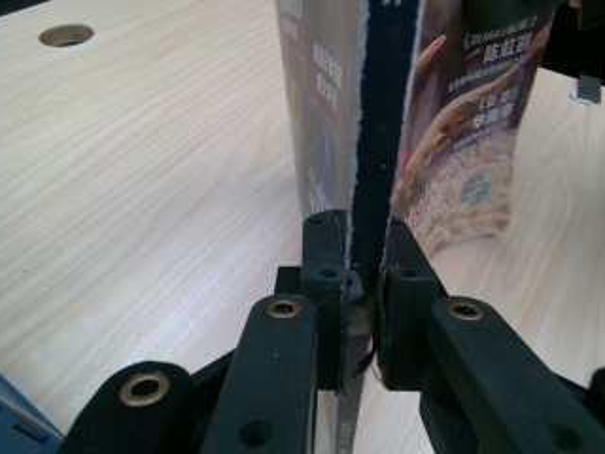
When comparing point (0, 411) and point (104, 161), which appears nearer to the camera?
point (0, 411)

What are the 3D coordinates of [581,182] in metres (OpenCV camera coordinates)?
(0.208, -0.033, 0.296)

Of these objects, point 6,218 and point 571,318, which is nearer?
point 571,318

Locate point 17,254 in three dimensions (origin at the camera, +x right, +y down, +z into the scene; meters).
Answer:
(-0.163, 0.016, 0.240)

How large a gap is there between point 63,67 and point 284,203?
0.261 meters

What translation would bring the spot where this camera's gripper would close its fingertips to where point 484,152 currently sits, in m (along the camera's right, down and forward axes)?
(0.081, -0.046, 0.096)

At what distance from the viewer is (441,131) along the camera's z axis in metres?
0.182

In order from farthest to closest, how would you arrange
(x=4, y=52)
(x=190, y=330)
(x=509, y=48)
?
1. (x=4, y=52)
2. (x=190, y=330)
3. (x=509, y=48)

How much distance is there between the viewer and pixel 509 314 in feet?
0.729

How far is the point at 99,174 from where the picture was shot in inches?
11.19

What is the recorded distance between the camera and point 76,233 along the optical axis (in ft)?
0.821

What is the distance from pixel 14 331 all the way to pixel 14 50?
1.021ft

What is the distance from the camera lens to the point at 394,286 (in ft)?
0.254

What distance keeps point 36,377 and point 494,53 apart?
9.91 inches

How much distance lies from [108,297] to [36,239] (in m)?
0.066

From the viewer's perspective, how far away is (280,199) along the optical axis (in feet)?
0.901

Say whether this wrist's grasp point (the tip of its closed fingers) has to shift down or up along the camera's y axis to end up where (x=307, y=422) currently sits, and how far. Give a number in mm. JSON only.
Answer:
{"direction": "down", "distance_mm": 16}

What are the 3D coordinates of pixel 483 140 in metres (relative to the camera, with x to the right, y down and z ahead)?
(0.091, -0.043, 0.203)

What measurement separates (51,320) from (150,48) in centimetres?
29.2

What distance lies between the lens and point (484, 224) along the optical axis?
25.1 cm

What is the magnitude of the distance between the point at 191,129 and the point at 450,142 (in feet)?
0.674

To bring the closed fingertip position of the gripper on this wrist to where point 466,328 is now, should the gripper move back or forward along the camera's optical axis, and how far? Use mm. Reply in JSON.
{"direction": "back", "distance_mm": 45}

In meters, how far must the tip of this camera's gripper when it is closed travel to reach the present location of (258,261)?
0.135

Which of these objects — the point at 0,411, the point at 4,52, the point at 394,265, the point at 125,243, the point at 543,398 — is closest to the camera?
the point at 543,398

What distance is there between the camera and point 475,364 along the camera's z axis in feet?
0.195

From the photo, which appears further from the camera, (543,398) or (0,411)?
(0,411)

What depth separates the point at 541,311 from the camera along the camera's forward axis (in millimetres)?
224
